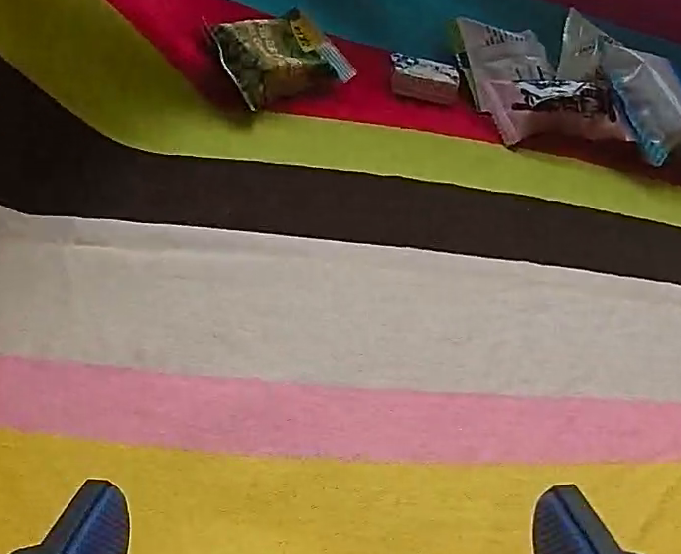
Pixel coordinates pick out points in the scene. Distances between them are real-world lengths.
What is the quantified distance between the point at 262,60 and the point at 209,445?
0.18 m

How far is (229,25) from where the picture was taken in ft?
0.85

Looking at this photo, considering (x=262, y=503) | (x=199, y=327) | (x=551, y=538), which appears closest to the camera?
(x=551, y=538)

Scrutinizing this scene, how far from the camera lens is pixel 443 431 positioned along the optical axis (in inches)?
6.01

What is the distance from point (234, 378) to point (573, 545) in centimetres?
9.3

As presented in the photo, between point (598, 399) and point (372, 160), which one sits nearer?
point (598, 399)

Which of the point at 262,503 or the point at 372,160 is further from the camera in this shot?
the point at 372,160

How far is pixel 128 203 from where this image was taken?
7.78 inches

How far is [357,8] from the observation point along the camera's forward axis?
30.2 cm

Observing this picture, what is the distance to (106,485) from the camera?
10.6 cm

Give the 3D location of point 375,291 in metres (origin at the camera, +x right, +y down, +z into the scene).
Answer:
(0.011, 0.004, 0.187)

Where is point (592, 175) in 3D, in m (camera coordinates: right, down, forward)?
(0.119, -0.049, 0.272)

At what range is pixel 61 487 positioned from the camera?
0.12m

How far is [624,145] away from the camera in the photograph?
308mm

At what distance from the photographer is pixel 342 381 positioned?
159mm

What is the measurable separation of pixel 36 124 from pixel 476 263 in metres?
0.16

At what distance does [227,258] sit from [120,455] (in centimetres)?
7.4
